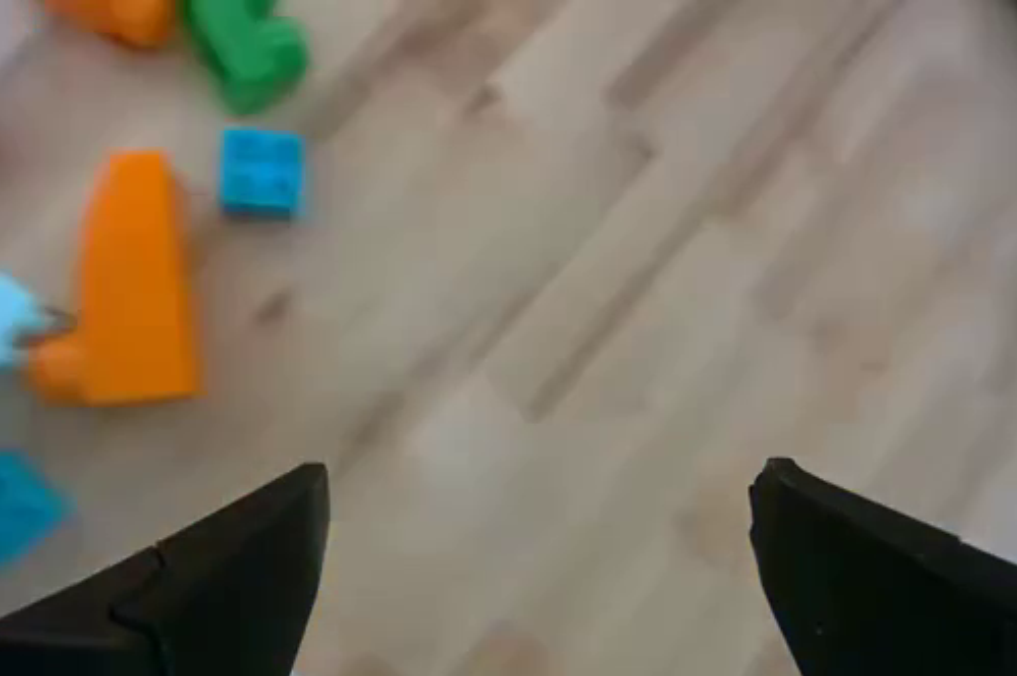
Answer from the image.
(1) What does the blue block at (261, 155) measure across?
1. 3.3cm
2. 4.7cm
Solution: 1
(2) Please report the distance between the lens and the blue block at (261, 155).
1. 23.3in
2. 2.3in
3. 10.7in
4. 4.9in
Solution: 3
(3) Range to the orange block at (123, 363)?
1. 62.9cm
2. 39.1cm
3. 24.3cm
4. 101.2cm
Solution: 3
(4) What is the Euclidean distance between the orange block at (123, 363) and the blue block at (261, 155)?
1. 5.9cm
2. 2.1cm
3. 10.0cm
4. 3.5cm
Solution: 3
